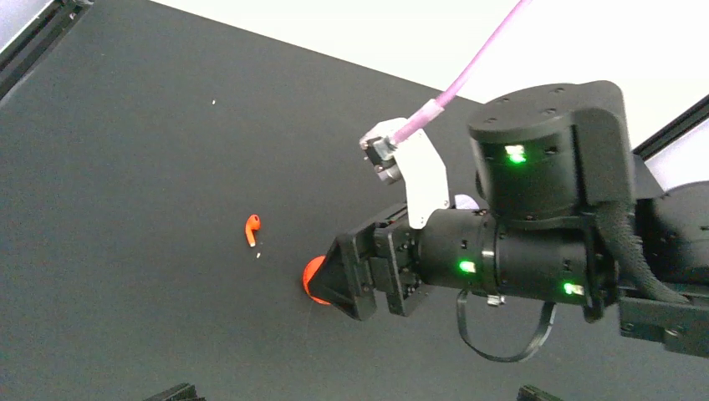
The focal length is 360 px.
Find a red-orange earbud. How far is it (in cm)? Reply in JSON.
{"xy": [254, 221], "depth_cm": 37.6}
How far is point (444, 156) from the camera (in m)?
0.575
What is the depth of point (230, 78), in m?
0.506
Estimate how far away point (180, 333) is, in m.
0.304
